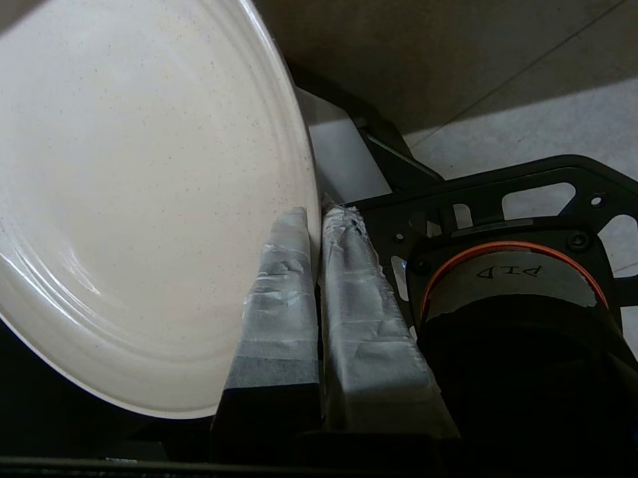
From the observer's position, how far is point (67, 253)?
0.20m

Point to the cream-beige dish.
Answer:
(105, 198)

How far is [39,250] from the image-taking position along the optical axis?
202 mm

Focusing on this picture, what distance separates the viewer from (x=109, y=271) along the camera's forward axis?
203mm

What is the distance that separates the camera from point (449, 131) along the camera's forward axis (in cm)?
75.3

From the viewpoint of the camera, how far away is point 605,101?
0.69 metres

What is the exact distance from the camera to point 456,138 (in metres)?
0.76

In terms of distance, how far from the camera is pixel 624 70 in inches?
26.42
